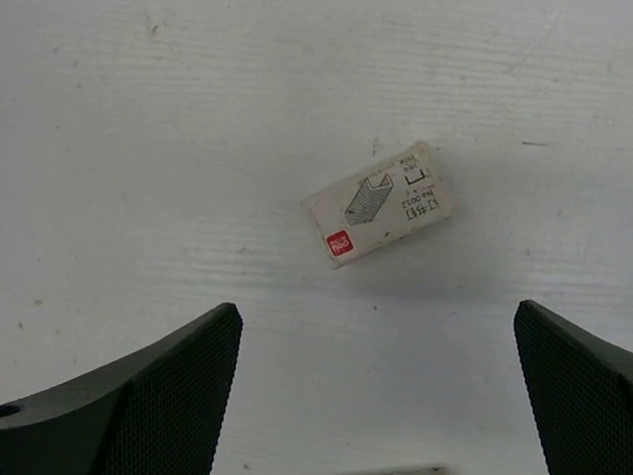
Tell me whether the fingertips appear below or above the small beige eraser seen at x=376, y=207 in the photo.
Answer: Below.
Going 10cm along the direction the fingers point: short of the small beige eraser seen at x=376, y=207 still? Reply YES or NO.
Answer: NO.
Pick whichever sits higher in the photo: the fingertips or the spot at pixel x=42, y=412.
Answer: The fingertips.
